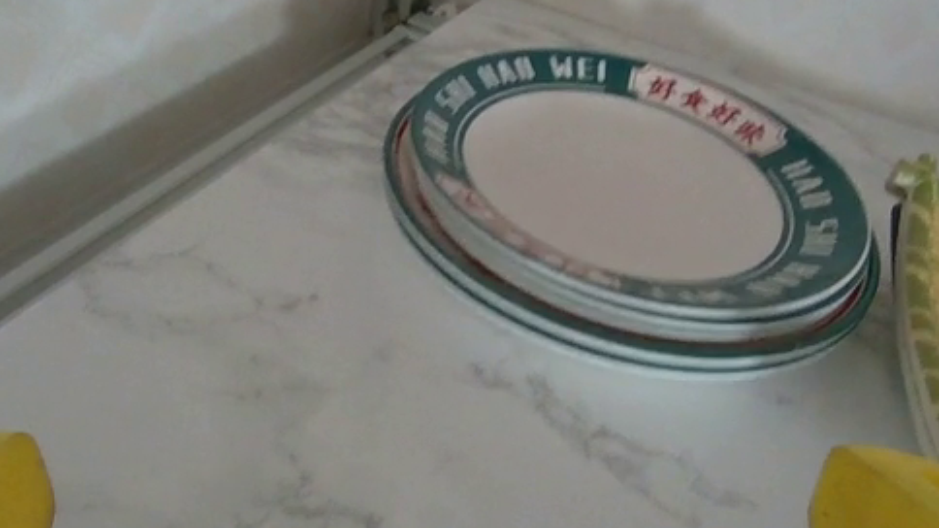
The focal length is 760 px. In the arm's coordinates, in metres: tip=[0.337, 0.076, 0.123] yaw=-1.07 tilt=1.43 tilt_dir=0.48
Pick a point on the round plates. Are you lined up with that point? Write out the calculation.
Round plates: pixel (641, 198)
Going straight down, the gripper lands: below the image
Error right in the image ≈ 0.094 m
Error up in the image ≈ 0.199 m
Image right, in the arm's axes = (cos(yaw), sin(yaw)) = (cos(-1.07), sin(-1.07)) = (0.480, -0.877)
Image up, in the arm's axes = (-sin(yaw), cos(yaw)) = (0.877, 0.480)
Move = error right × image right + error up × image up = 0.094 × (0.480, -0.877) + 0.199 × (0.877, 0.480) = (0.220, 0.013) m
Goal = tip + move = (0.337, 0.076) + (0.220, 0.013) = (0.557, 0.089) m
Distance to move = √(0.220² + 0.013²) = 0.220 m
Lined up (within 0.02 m)? 0.220 ≥ 0.02, so no
